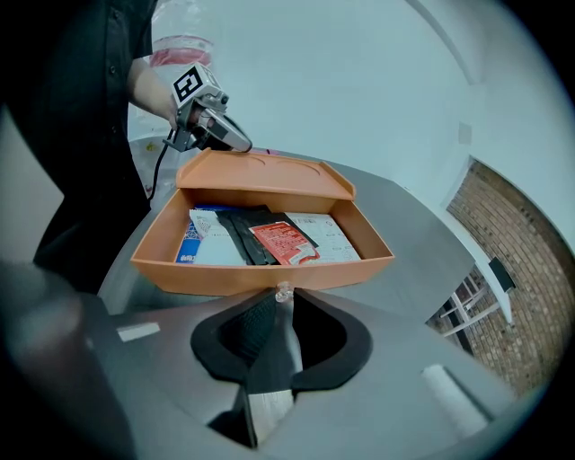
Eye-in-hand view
Operator: Please tell me the depth of the point at <345, 121> as seen from the camera.
Robot: 59.0 cm.
Operator: what is the distance from camera to the point at <387, 148> minus the distance to the point at <286, 184>
Robot: 52.5 cm.
Operator: Taking 9 cm as the threshold, is the point at <309, 214> beyond it from the camera? Return a boolean.
Robot: True
Operator: Guess how far the point at <163, 202> is from the lens.
Robot: 19.5 cm.
